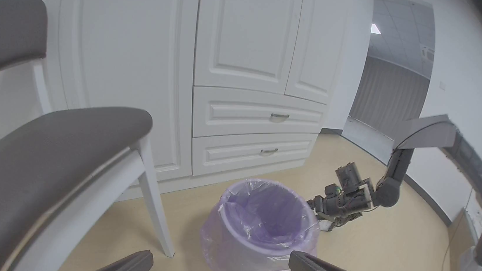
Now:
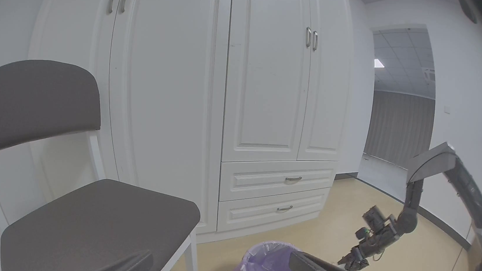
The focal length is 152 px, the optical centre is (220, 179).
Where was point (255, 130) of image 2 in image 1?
[236, 49]
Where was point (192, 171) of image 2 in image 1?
[157, 98]
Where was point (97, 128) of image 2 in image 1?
[43, 56]
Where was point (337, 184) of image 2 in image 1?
[322, 138]
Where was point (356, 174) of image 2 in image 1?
[341, 132]
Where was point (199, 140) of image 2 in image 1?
[165, 58]
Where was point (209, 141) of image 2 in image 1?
[177, 58]
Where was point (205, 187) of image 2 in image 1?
[174, 118]
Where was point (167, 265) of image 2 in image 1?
[94, 193]
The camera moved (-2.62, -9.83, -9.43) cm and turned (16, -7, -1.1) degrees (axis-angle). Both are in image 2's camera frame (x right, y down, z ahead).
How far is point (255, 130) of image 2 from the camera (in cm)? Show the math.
Match in image 1: (236, 49)
Lens distortion: too large to triangulate
Depth by eye ≈ 58.9 cm
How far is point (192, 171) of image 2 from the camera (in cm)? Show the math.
Match in image 1: (157, 98)
Lens distortion: too large to triangulate
Depth by eye ≈ 58.3 cm
